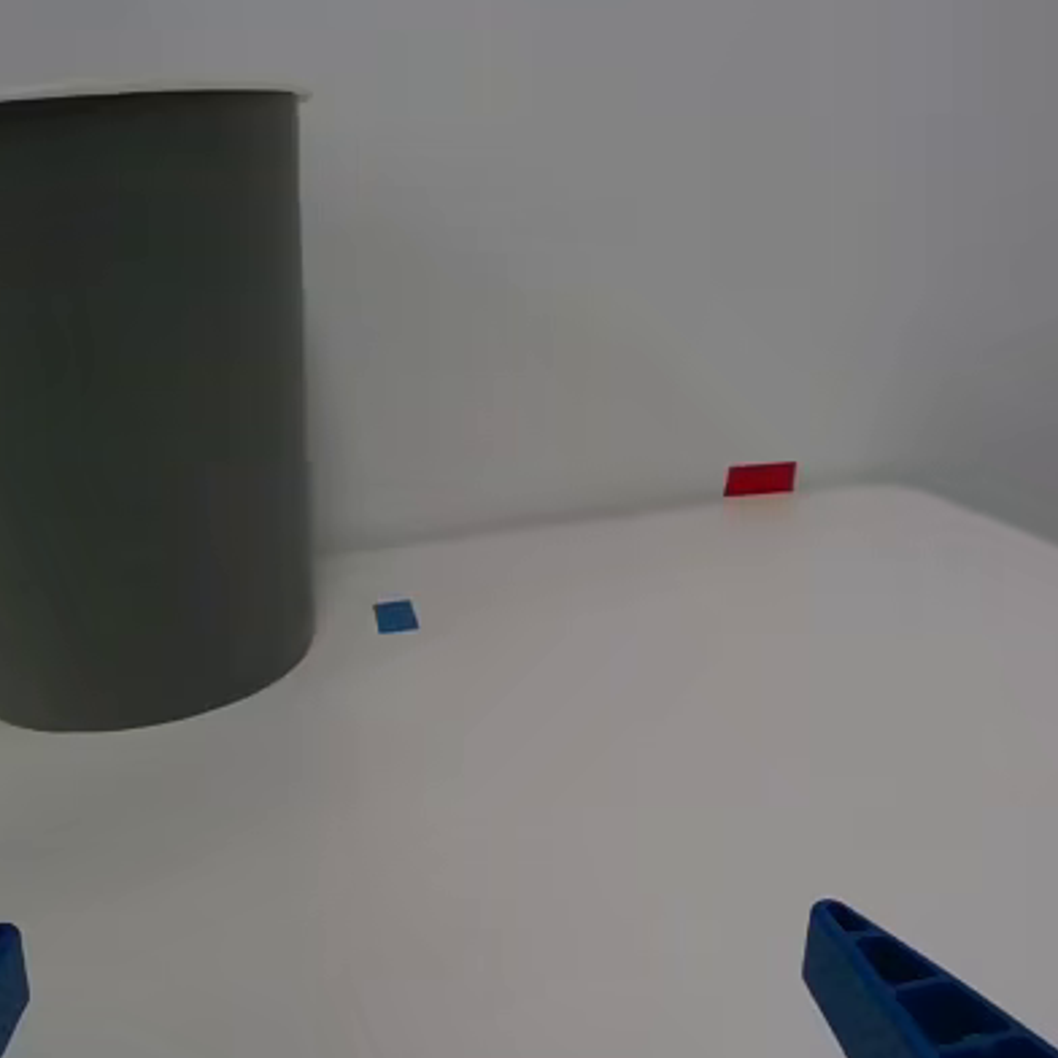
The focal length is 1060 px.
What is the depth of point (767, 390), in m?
0.62
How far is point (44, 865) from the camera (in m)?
0.34
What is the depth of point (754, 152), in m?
0.56
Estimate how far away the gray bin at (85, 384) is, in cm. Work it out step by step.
Actual size ~ 23.0 cm
Edge pixels: (33, 101), (54, 730)
Size in pixels = sqrt((54 - 33)**2 + (730 - 101)**2) = 629 px
Depth = focal length * actual size / size in pixels = 1060 * 23.0 / 629 = 38.8 cm
